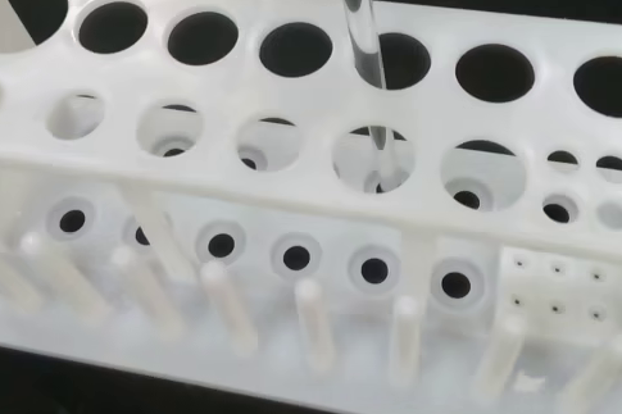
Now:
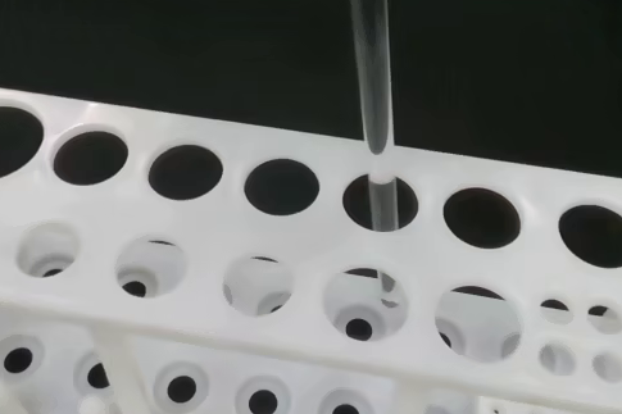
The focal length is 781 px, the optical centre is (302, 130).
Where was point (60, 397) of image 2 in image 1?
[111, 253]
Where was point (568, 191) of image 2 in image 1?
[587, 43]
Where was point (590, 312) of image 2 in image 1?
[599, 162]
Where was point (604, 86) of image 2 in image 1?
out of view
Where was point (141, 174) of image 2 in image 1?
[161, 42]
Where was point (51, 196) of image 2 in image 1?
[77, 65]
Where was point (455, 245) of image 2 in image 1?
[466, 101]
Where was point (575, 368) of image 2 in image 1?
[577, 216]
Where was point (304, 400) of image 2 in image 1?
[335, 254]
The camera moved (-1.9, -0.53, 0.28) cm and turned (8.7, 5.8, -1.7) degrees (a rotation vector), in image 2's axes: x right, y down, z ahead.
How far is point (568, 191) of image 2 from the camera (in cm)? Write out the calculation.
In image 1: (587, 43)
Lens distortion: small
Corrected for the turn = (587, 43) rotated by (-8.7, -5.8, 1.7) degrees = (500, 170)
Parallax in x = 500 - 568 = -68 px
Pixels from centre = 500 - 302 = 198 px
Depth = (focal length · move right - pixels from centre · move ahead) / parallax = (781 · (-1.9) - 198 · 0.28) / (-68) = (-1483.9 - 55.44) / (-68) = -1539.34 / (-68) = 22.6 cm
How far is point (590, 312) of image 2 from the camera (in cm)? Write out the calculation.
In image 1: (599, 162)
Lens distortion: small
Corrected for the turn = (599, 162) rotated by (-8.7, -5.8, 1.7) degrees = (513, 287)
Parallax in x = 513 - 590 = -77 px
Pixels from centre = 513 - 302 = 211 px
Depth = (focal length · move right - pixels from centre · move ahead) / parallax = (781 · (-1.9) - 211 · 0.28) / (-77) = (-1483.9 - 59.08) / (-77) = -1542.98 / (-77) = 20.0 cm
